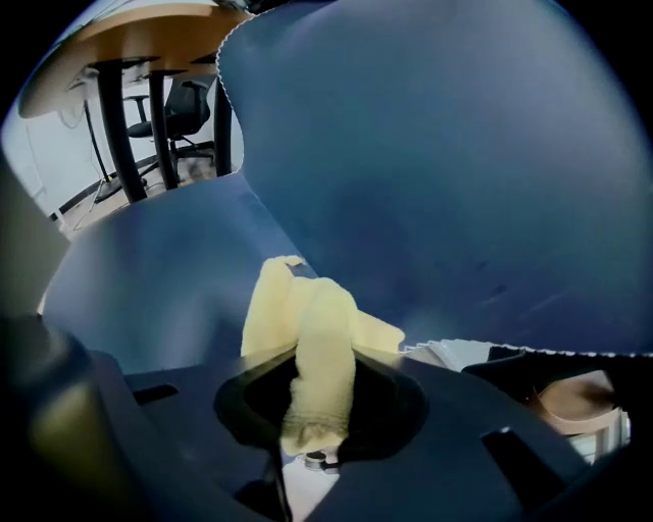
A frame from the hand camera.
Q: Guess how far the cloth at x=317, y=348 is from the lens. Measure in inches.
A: 4 in
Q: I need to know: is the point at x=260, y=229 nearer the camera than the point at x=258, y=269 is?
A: nope
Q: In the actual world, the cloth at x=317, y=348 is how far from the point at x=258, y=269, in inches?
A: 4 in
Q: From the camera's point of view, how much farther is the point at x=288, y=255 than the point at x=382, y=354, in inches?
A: 3 in
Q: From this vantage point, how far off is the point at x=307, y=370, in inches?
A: 3 in
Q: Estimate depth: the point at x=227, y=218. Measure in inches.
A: 7 in
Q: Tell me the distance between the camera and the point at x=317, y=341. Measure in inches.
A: 4 in
